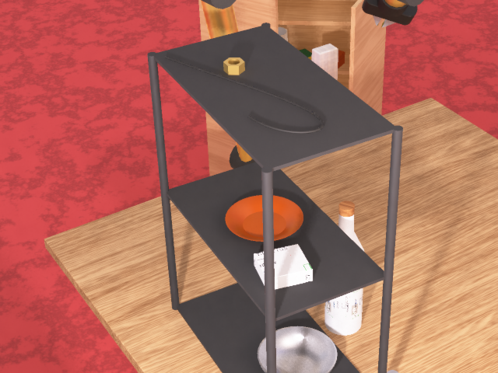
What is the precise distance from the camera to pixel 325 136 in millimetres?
1559

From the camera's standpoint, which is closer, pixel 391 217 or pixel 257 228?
pixel 391 217

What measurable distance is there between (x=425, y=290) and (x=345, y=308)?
240 millimetres

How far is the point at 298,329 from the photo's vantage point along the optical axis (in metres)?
2.017

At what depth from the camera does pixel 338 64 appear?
360.0 cm

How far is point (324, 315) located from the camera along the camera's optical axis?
6.933ft

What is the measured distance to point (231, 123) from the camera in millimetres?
1598

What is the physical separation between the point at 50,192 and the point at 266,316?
255.4 centimetres

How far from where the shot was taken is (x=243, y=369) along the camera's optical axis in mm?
1983

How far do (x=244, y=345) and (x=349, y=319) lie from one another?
0.219 metres

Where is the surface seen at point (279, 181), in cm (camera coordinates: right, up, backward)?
(6.1, 1.0, -198.9)

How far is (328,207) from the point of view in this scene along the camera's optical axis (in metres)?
2.431

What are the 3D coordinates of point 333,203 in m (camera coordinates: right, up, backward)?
(0.204, -0.042, -2.441)

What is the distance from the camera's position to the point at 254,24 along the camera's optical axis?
3394mm

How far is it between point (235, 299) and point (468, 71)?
294.8 cm

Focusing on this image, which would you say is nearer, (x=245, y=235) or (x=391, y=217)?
(x=391, y=217)

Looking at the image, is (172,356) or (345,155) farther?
(345,155)
